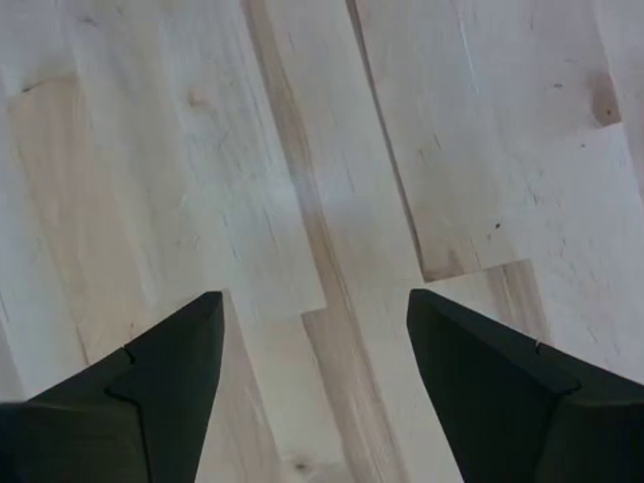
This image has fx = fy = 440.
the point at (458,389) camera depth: 3.4 inches
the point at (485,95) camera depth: 7.1 inches
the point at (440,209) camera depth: 7.4 inches
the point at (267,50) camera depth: 7.4 inches
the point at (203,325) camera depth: 3.2 inches
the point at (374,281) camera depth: 7.6 inches
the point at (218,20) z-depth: 7.5 inches
